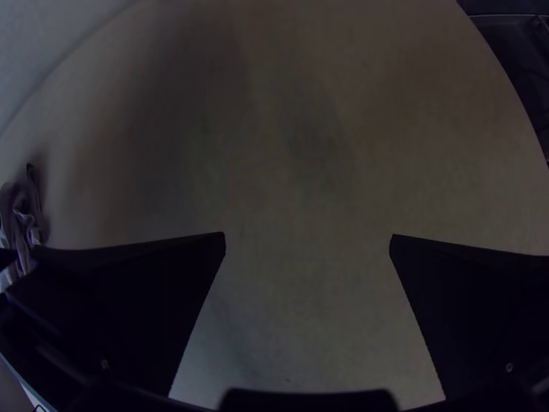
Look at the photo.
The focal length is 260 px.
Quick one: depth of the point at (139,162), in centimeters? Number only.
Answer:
21.8
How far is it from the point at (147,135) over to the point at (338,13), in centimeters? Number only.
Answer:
21.1
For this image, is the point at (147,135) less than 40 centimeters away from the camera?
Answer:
Yep.
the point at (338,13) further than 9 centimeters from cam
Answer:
Yep.
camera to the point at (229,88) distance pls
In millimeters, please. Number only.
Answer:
204
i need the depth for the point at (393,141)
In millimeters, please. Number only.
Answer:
175
